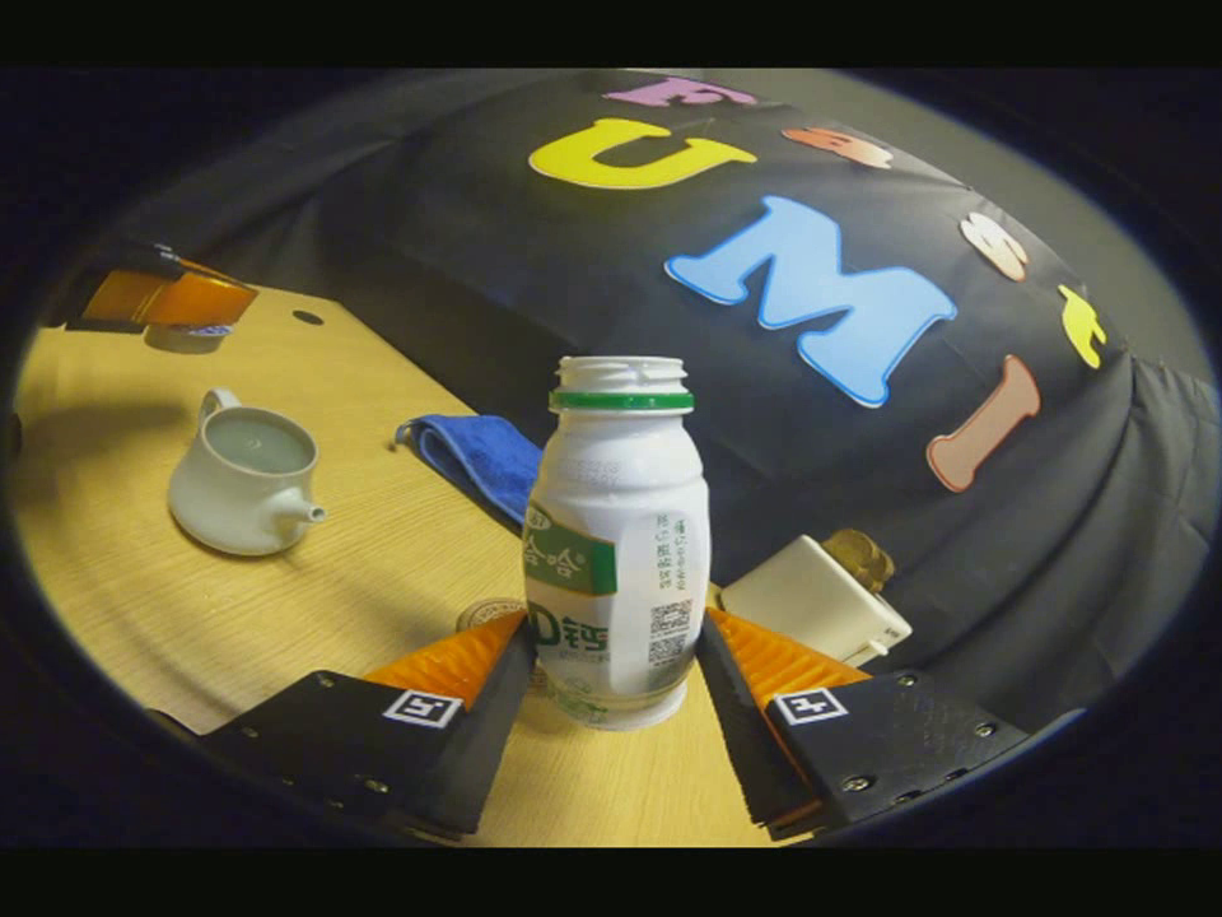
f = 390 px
From this photo, how wide is the bottle at (x=619, y=536)?
=> Roughly 5.4 centimetres
